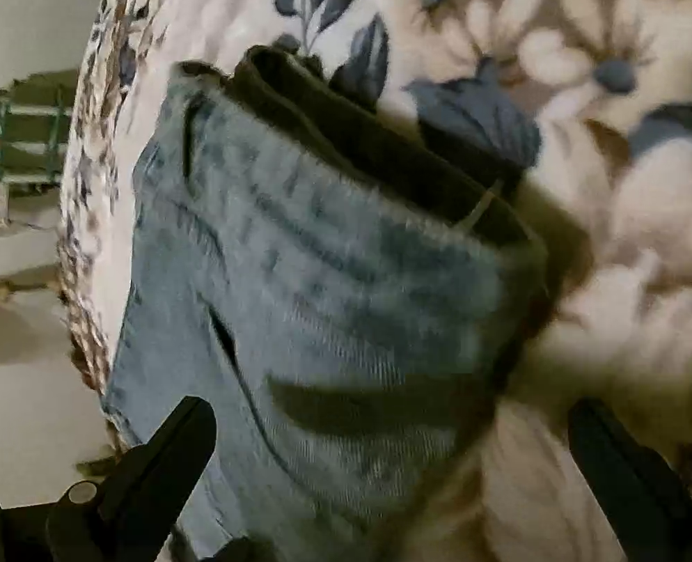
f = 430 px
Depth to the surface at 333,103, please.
The depth is 15.9 cm.

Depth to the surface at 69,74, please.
The depth is 134.9 cm.

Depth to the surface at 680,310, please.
The depth is 9.0 cm.

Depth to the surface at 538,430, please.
The depth is 12.3 cm.

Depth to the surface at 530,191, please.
The depth is 12.0 cm.

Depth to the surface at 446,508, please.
The depth is 14.2 cm.

